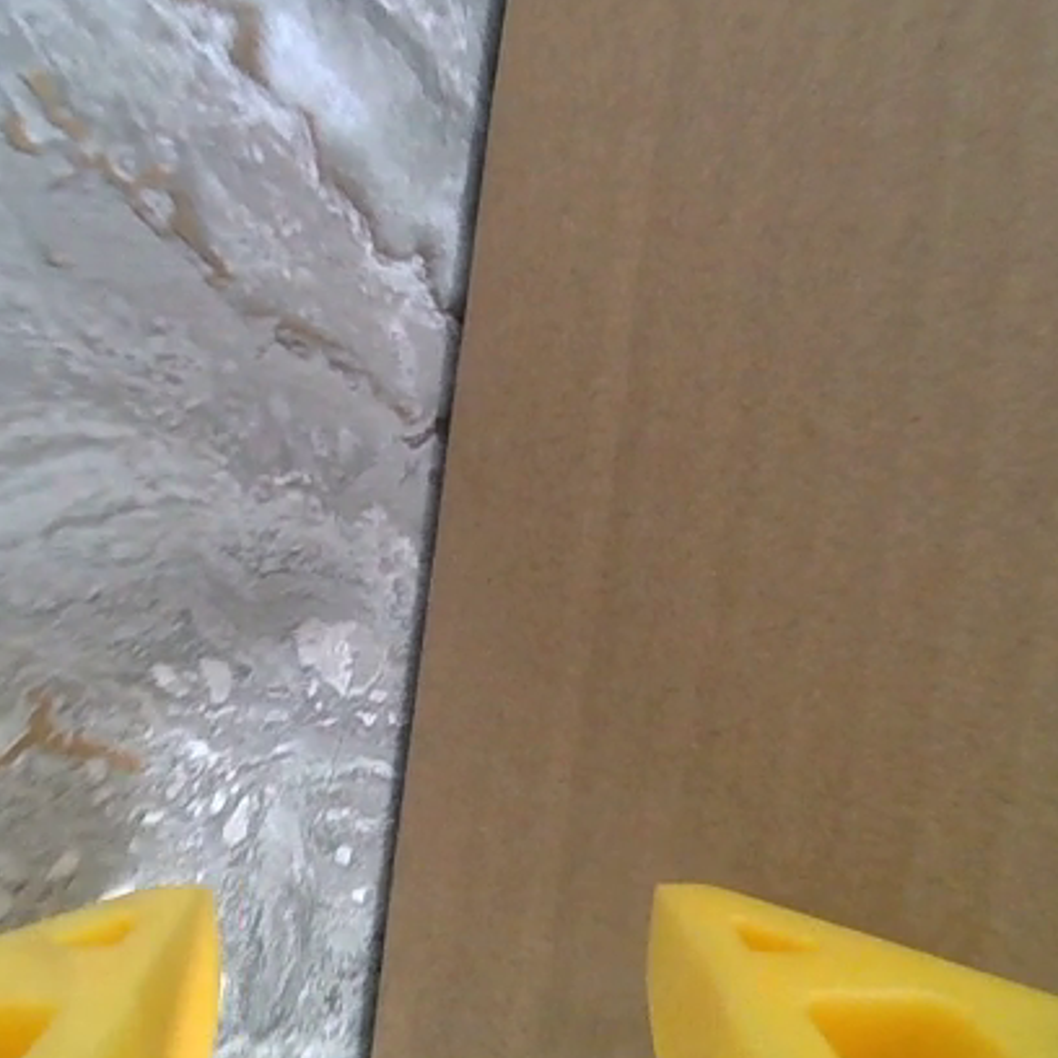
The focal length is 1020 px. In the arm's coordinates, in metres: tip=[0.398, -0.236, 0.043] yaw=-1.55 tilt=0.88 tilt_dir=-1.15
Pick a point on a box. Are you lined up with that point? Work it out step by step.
Box: at (849, 455)
Where the gripper would land if it went straight down: (241, 853)
Offset right in the picture ≈ 0.031 m
Offset up in the picture ≈ 0.043 m
Picture right, in the arm's axes = (cos(yaw), sin(yaw)) = (cos(-1.55), sin(-1.55)) = (0.021, -1.000)
Picture up, in the arm's axes = (-sin(yaw), cos(yaw)) = (1.000, 0.021)
Move = offset right * picture right + offset up * picture up = 0.031 * (0.021, -1.000) + 0.043 * (1.000, 0.021) = (0.044, -0.030) m
New position = tip + move = (0.398, -0.236) + (0.044, -0.030) = (0.442, -0.266) m
Distance to move = sqrt(0.044^2 + (-0.030)^2) = 0.053 m
Lined up (within 0.02 m)? 0.053 >= 0.02, so no
